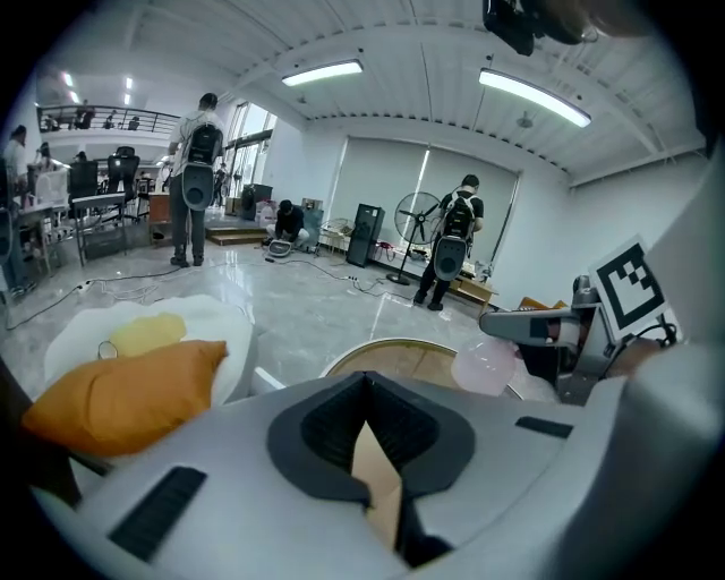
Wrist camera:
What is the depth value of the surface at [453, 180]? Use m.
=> about 2.55 m
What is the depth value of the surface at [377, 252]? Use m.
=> about 3.21 m
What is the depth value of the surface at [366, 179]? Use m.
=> about 3.08 m
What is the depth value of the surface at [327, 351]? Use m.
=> about 0.98 m
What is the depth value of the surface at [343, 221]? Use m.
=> about 3.18 m
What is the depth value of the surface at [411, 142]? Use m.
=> about 2.54 m
